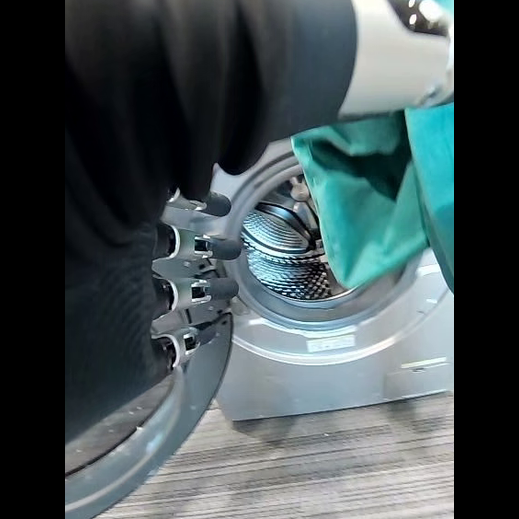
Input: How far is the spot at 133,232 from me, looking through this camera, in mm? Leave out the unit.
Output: 70
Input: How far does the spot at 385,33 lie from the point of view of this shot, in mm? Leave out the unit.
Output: 73
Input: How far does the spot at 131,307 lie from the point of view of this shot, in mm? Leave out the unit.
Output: 77
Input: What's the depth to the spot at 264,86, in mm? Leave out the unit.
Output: 59
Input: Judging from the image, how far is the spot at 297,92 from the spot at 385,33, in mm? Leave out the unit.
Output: 32
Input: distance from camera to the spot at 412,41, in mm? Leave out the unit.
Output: 76
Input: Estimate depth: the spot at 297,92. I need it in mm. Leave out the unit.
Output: 66
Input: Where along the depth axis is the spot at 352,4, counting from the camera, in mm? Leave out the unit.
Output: 66
